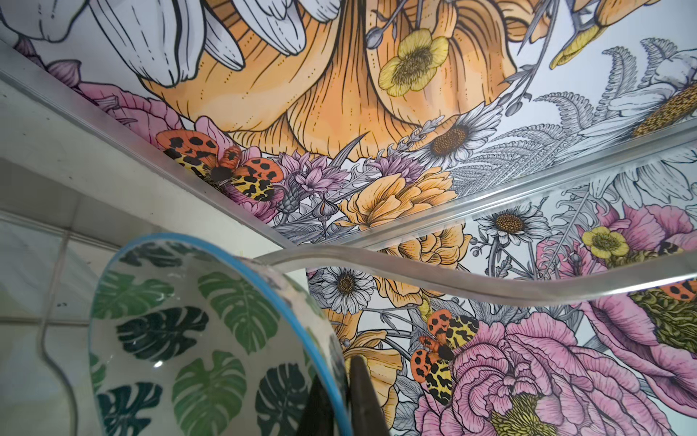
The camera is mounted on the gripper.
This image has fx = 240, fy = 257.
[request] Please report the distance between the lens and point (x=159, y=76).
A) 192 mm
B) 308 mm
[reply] A)
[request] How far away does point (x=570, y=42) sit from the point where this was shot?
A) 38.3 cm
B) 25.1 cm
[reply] B)
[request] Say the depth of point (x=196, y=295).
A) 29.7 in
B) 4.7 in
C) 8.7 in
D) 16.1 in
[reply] B)
